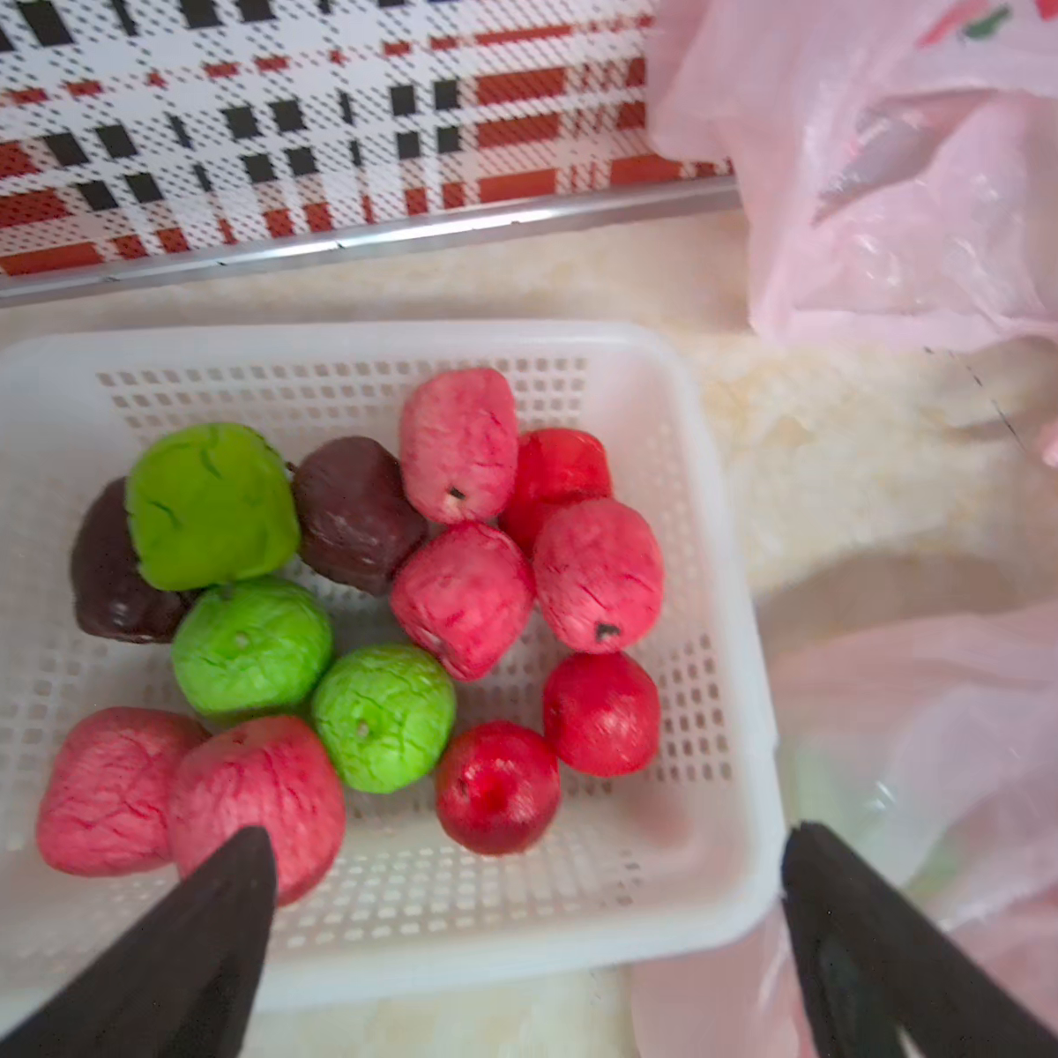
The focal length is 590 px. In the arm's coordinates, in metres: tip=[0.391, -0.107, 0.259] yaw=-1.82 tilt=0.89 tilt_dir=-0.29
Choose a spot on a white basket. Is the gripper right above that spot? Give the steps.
White basket: at (707, 897)
Spot straight below the gripper: (501, 826)
Offset right in the picture: about 0.077 m
Offset up in the picture: about -0.022 m
Picture right, in the arm's axes = (cos(yaw), sin(yaw)) = (cos(-1.82), sin(-1.82)) = (-0.247, -0.969)
Picture up, in the arm's axes = (-sin(yaw), cos(yaw)) = (0.969, -0.247)
Move = offset right * picture right + offset up * picture up = 0.077 * (-0.247, -0.969) + (-0.022) * (0.969, -0.247) = (-0.040, -0.069) m
Goal = tip + move = (0.391, -0.107) + (-0.040, -0.069) = (0.351, -0.176) m
Length of the move = sqrt((-0.040)^2 + (-0.069)^2) = 0.080 m
Lined up (within 0.02 m)? 0.080 >= 0.02, so no
